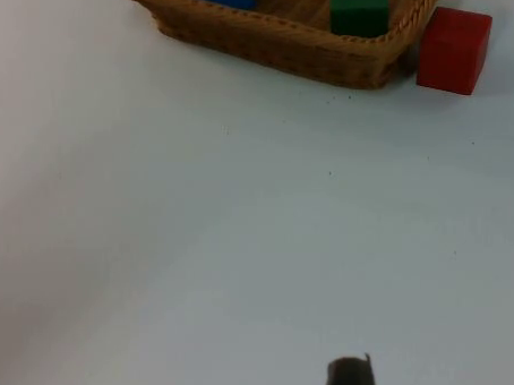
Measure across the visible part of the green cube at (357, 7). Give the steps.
Actual size: about 4.8 cm
Edge pixels: (331, 7), (388, 7)
Apparent size = 388 - 331 = 57 px
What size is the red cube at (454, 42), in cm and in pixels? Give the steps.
Actual size: about 6.6 cm
Edge pixels: (446, 89), (460, 10)
Apparent size = sqrt((460 - 446)^2 + (89 - 10)^2) = 80 px
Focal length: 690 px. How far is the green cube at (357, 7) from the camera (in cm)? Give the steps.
Depth = focal length * actual size / apparent size = 690 * 4.8 / 57 = 58.1 cm
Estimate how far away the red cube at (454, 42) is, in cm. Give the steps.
Depth = focal length * actual size / apparent size = 690 * 6.6 / 80 = 56.9 cm
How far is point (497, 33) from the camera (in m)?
0.648
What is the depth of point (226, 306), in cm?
46.4
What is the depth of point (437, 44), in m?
0.566
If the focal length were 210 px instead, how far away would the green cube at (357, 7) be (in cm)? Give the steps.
Depth = focal length * actual size / apparent size = 210 * 4.8 / 57 = 17.7 cm
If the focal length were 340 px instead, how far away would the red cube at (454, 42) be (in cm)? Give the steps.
Depth = focal length * actual size / apparent size = 340 * 6.6 / 80 = 28.1 cm
